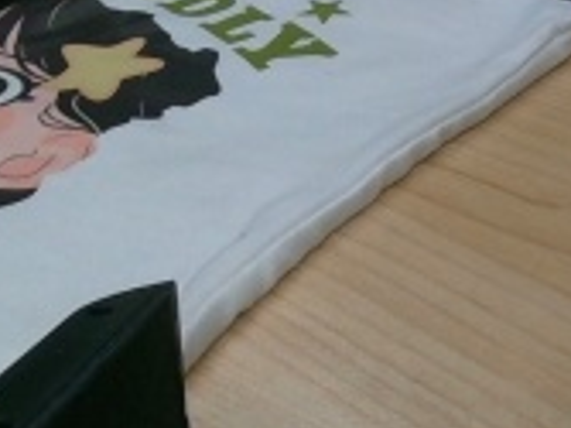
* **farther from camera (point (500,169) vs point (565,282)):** Point (500,169)
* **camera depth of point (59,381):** 0.074 m
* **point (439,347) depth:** 0.154 m
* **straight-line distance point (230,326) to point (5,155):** 0.090 m
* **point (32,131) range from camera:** 0.223 m
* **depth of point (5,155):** 0.215 m
